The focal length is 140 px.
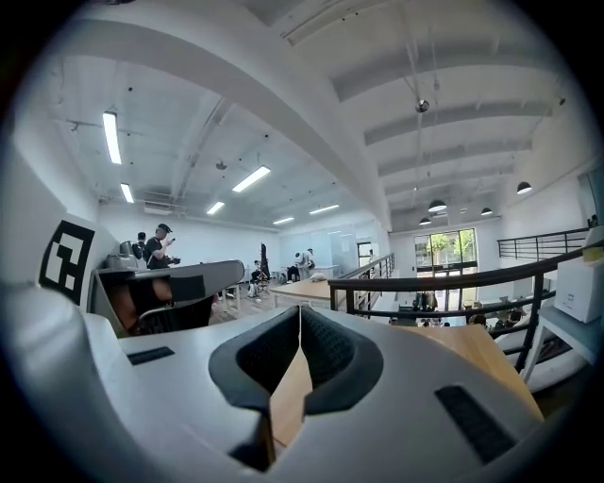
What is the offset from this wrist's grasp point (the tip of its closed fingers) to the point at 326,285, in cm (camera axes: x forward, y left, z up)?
(189.2, -35.3, -62.1)

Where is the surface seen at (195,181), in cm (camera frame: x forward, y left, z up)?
(369.6, 334.5, 181.0)

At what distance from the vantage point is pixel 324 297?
1.44m

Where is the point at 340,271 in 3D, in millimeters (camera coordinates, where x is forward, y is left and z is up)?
(5671, -1561, -1325)

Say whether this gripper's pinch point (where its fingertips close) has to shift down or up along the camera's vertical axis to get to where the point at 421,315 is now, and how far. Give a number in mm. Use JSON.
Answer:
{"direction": "down", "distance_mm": 436}

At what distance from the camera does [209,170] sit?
335.2cm

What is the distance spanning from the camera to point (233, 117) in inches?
76.74

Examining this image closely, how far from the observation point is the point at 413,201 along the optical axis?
5.24 meters

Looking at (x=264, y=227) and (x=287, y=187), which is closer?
(x=287, y=187)

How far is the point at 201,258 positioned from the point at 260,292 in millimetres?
2827

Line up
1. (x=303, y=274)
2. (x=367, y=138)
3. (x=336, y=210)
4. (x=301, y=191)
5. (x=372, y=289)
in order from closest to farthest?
(x=372, y=289)
(x=367, y=138)
(x=303, y=274)
(x=301, y=191)
(x=336, y=210)

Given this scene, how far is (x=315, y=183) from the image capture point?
479.1 cm

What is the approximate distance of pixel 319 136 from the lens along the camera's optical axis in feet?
3.39

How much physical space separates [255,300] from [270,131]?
4171 millimetres

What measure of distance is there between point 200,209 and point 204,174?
200.6cm

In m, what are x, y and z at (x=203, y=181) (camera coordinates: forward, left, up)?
(3.808, 3.129, 1.822)

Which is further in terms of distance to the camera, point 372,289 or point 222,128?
point 222,128

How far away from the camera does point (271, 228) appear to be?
701.3 centimetres

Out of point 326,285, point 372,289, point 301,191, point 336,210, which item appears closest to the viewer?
point 372,289

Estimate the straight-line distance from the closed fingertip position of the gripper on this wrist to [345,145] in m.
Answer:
2.09

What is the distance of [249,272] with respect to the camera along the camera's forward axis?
6319 millimetres

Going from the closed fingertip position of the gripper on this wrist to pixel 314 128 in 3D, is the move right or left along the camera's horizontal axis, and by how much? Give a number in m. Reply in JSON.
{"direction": "right", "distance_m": 0.106}

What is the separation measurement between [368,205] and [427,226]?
15.466 feet

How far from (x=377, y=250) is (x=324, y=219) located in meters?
2.67

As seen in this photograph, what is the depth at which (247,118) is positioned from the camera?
203.8cm

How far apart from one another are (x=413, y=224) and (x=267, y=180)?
6.35 meters

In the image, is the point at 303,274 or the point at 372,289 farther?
the point at 303,274
